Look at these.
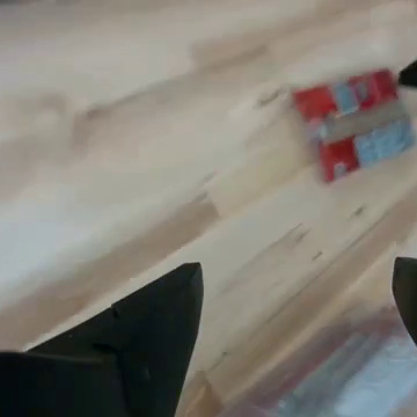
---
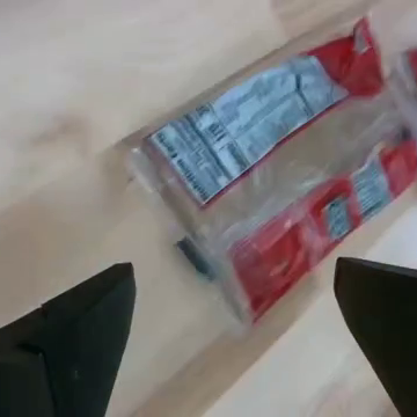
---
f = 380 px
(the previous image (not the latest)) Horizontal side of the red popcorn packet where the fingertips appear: left
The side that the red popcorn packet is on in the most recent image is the right.
